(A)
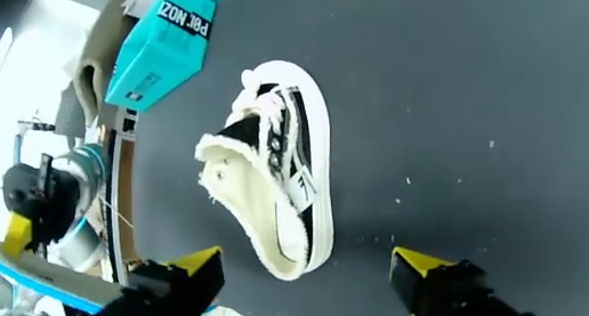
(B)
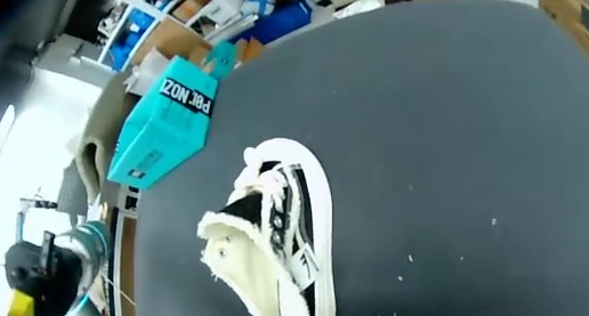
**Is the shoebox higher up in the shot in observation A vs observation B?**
yes

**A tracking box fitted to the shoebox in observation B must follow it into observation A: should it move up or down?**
up

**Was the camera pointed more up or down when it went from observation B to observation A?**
down

